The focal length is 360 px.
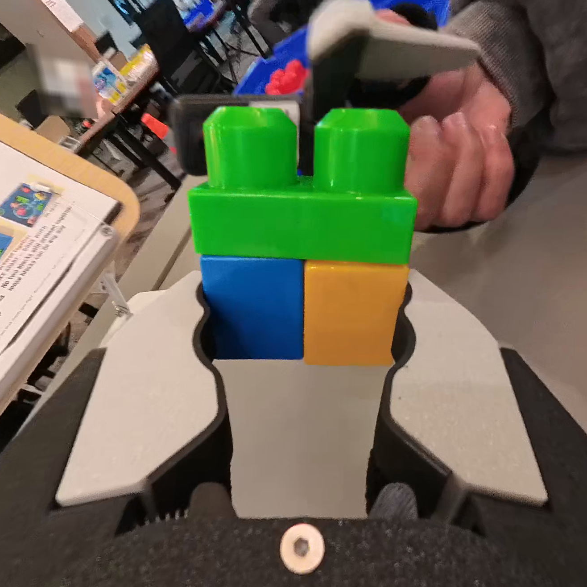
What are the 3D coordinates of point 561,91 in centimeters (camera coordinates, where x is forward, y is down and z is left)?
(21.5, -12.4, -16.5)

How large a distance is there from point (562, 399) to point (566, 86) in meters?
0.18

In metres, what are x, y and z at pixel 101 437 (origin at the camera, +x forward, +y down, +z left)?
(0.069, 0.027, 0.036)

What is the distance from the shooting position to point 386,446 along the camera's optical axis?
0.07 metres

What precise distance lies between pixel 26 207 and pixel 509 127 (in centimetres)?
44.9

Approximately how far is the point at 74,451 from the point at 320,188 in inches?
3.22

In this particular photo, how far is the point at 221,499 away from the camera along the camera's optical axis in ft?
0.19

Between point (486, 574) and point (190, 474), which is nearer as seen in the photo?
point (486, 574)

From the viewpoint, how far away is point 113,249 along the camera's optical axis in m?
0.41

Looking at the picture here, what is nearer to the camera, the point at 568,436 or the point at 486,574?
the point at 486,574

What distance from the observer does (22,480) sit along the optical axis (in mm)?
63

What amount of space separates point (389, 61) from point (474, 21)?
0.13 meters

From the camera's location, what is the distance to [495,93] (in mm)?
197

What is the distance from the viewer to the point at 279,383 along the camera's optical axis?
1.006ft

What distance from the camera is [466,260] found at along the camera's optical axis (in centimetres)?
26.4

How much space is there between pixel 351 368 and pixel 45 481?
0.23 m

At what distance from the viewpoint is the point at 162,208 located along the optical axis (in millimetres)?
3303

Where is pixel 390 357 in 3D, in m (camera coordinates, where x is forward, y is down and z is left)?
(0.119, 0.022, -0.033)

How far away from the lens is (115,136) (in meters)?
4.45

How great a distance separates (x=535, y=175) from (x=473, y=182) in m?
0.14
